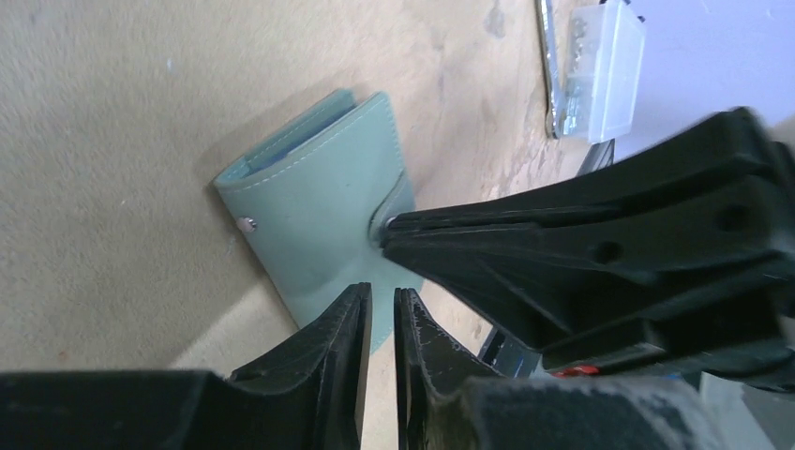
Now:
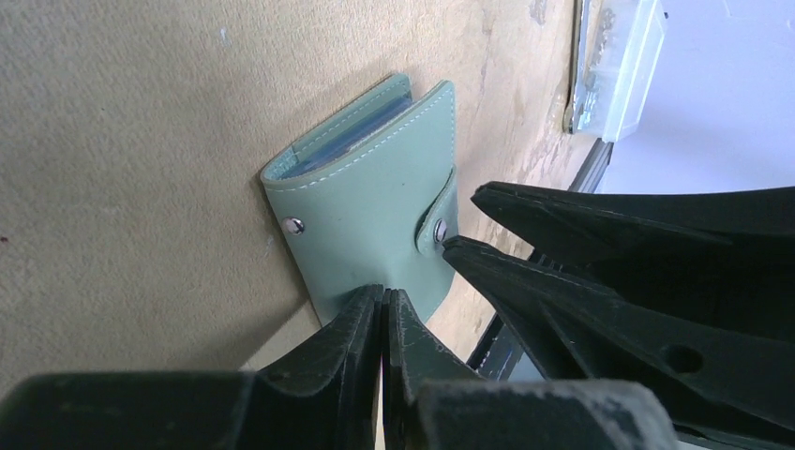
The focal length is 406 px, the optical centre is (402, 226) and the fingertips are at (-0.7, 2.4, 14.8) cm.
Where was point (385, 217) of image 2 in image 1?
[337, 213]
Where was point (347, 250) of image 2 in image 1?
[302, 246]
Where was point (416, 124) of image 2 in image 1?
[352, 130]
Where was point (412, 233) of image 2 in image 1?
[365, 230]
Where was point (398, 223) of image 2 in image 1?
[348, 221]
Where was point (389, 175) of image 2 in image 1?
[334, 175]
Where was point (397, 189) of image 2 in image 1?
[342, 190]
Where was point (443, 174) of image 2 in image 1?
[391, 177]
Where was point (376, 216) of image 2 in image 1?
[326, 212]
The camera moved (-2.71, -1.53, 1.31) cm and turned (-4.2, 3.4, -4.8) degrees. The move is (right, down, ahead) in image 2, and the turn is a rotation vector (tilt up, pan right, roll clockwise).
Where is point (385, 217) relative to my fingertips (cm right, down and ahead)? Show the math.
Match in image 1: (337, 213)
Lens distortion: small
Corrected for the turn = (337, 213) rotated by (4.2, -3.4, 4.8) degrees = (314, 176)
Disparity in x = 314 - 385 = -71 px
Pixels from centre = 314 - 402 = -88 px
Depth = (focal length · move right - pixels from centre · move ahead) / disparity = (406 · (-2.71) - (-88) · 1.31) / (-71) = (-1100.26 - (-115.28)) / (-71) = -984.98 / (-71) = 13.9 cm
Right of the camera = (x - centre x) · depth / focal length = (385 - 402) · 13.9 / 406 = -0.6 cm
Down from the camera = (y - centre y) · depth / focal length = (217 - 226) · 13.9 / 406 = -0.3 cm
From the fingertips = (right, down, depth) - fingertips = (-0.6, -0.3, 13.9) - (-0.7, 2.4, 14.8) = (0.1, -2.7, -0.9) cm
Would the fingertips close on that exact spot? no
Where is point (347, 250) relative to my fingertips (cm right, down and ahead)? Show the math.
Match in image 1: (302, 246)
Lens distortion: small
Corrected for the turn = (302, 246) rotated by (4.2, -3.4, 4.8) degrees = (276, 207)
Disparity in x = 276 - 347 = -71 px
Pixels from centre = 276 - 402 = -126 px
Depth = (focal length · move right - pixels from centre · move ahead) / disparity = (406 · (-2.71) - (-126) · 1.31) / (-71) = (-1100.26 - (-165.06)) / (-71) = -935.2 / (-71) = 13.2 cm
Right of the camera = (x - centre x) · depth / focal length = (347 - 402) · 13.2 / 406 = -1.8 cm
Down from the camera = (y - centre y) · depth / focal length = (250 - 226) · 13.2 / 406 = 0.8 cm
From the fingertips = (right, down, depth) - fingertips = (-1.8, 0.8, 13.2) - (-0.7, 2.4, 14.8) = (-1.1, -1.6, -1.6) cm
Would the fingertips close on that exact spot? no
